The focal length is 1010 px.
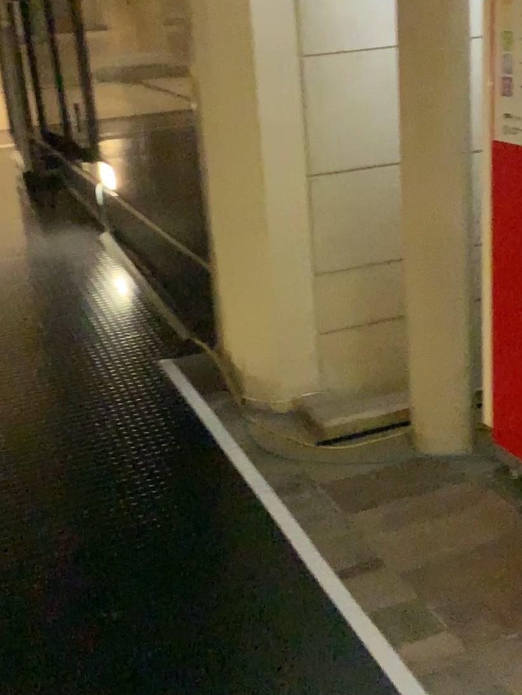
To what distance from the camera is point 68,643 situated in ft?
7.91

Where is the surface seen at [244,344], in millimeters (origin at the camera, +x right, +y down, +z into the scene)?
(-58, -10, 3715)

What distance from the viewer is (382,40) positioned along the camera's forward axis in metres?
3.41

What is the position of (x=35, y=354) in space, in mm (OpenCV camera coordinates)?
(-862, 24, 3939)

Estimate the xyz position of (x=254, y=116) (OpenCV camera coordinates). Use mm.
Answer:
(-23, -769, 3336)

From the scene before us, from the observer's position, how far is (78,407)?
3.53 m

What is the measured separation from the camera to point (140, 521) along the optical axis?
287 centimetres

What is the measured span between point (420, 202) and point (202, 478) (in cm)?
106

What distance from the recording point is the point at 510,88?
270 cm

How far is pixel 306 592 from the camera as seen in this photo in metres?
2.53

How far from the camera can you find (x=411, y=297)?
3.14 meters

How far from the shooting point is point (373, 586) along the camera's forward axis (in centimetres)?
264

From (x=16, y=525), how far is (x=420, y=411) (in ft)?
4.23

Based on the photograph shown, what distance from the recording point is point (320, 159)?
3468 millimetres
